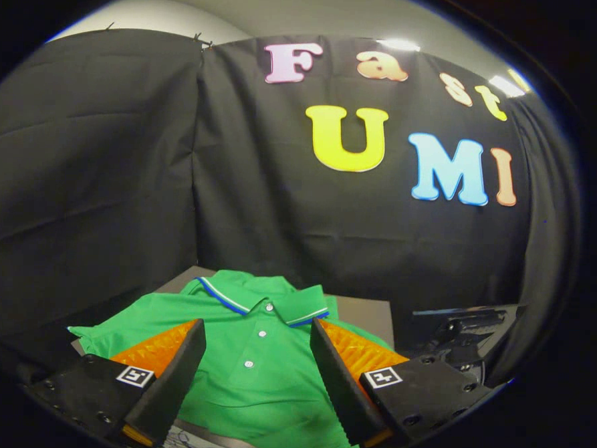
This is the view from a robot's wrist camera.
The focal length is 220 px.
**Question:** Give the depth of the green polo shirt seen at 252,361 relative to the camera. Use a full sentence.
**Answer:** From where the picture was taken, the green polo shirt seen at 252,361 is about 176 millimeters away.

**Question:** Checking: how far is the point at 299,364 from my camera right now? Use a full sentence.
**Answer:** The camera sees the point at 299,364 at a depth of 179 millimeters.

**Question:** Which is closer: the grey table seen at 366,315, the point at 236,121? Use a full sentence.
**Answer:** The nearer to the camera, of the grey table seen at 366,315 and the point at 236,121, is the grey table seen at 366,315.

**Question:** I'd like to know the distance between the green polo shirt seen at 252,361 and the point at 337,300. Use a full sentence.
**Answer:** The green polo shirt seen at 252,361 and the point at 337,300 are 168 millimeters apart.

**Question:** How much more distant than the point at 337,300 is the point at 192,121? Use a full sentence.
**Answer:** The camera's distance to the point at 192,121 is greater than its distance to the point at 337,300 by 412 millimeters.

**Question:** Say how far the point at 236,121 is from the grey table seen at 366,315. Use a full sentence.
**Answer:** As the crow flies, the point at 236,121 to the grey table seen at 366,315 is 846 millimeters.

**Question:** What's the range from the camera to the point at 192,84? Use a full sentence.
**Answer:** By my estimate, the point at 192,84 is 673 millimeters from the camera.

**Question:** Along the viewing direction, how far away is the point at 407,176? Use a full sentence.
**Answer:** The camera sees the point at 407,176 at a depth of 756 millimeters.

